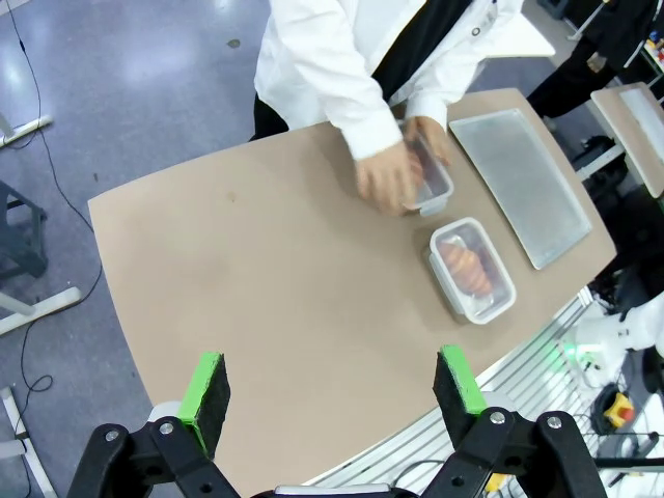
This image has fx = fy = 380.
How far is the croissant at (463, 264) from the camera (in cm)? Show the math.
Physical size ≈ 11.5 cm
Endpoints: (453, 244), (480, 296)
Apparent size = √((480 - 453)² + (296 - 244)²) = 59 px
Distance from the camera = focal length · physical size / apparent size = 380 · 11.5 / 59 = 74.1 cm
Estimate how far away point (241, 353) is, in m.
0.571
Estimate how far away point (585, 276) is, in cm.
82.0
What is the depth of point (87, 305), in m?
1.292
